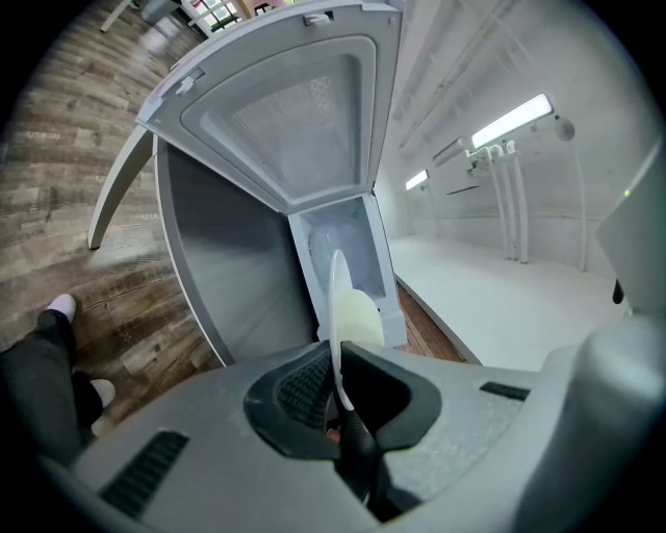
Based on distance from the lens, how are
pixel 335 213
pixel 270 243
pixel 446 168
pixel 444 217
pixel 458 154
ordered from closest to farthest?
pixel 270 243 → pixel 335 213 → pixel 458 154 → pixel 446 168 → pixel 444 217

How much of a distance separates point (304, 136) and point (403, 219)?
17.608 feet

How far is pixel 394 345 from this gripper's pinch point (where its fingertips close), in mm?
375

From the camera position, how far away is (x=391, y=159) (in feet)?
14.060

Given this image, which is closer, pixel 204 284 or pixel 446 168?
pixel 204 284

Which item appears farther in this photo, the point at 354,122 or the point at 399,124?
the point at 399,124

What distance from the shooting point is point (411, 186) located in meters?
3.622

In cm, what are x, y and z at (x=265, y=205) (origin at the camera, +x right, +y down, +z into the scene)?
(-15.7, -13.6, 33.1)

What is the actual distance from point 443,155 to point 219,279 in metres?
3.240

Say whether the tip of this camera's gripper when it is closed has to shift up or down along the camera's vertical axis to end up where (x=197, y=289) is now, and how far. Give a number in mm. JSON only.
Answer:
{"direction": "up", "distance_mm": 27}

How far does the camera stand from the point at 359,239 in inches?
26.10

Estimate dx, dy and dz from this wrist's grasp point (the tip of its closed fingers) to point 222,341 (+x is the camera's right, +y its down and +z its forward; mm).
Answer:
(-136, 35, 37)

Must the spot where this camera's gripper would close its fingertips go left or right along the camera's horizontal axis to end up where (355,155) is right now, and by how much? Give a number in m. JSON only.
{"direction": "right", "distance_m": 0.028}

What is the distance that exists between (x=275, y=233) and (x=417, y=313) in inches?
55.60

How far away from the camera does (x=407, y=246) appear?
3.476 metres

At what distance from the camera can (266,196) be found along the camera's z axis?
279 mm

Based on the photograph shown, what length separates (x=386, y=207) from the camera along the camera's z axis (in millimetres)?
4818

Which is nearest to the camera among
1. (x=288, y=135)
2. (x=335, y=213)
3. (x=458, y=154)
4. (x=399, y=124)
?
(x=288, y=135)

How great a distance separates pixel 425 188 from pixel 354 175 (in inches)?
163.79

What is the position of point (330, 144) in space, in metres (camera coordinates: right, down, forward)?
(-0.006, -0.180, 0.201)

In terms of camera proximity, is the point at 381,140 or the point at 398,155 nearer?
the point at 381,140

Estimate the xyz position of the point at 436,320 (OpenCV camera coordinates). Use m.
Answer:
(0.780, 0.423, 1.043)

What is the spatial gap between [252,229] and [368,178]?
25.9 centimetres

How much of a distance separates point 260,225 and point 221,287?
0.168m

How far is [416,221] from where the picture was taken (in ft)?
14.778

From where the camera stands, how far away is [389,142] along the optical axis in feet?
13.403

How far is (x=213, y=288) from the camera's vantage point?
0.156 m
